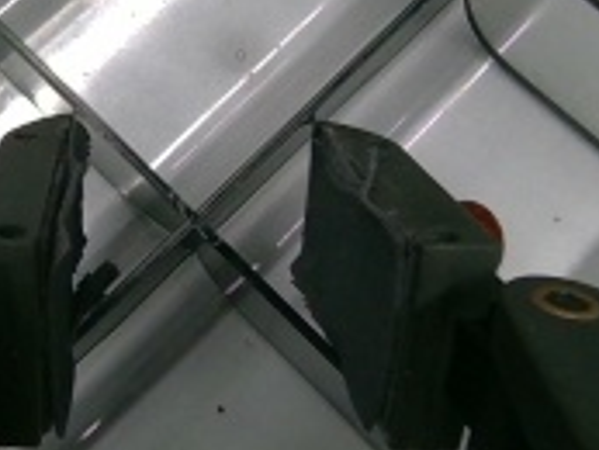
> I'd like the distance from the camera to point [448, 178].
5.0 inches.
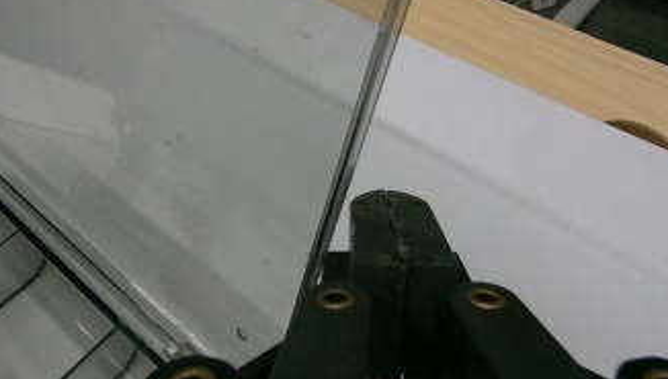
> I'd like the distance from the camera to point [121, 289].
5.2 inches.
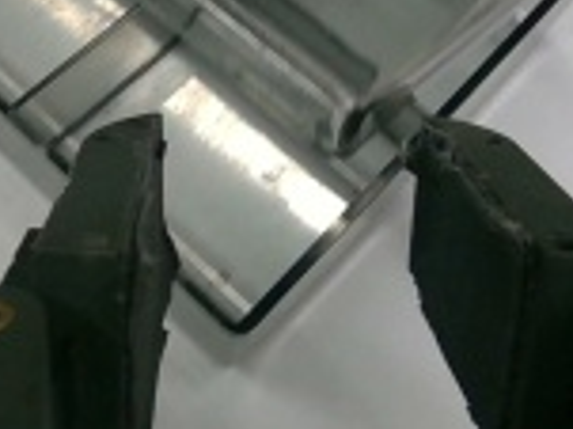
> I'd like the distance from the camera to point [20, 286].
2.8 inches.
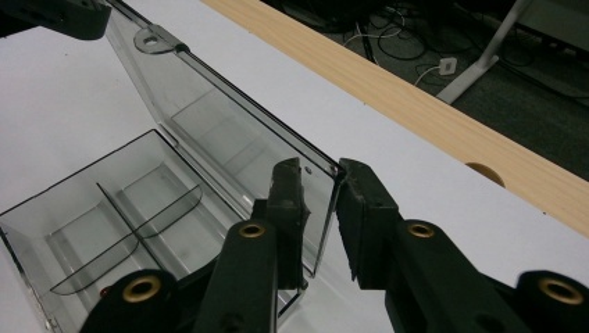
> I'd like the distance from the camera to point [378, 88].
15.9 inches.
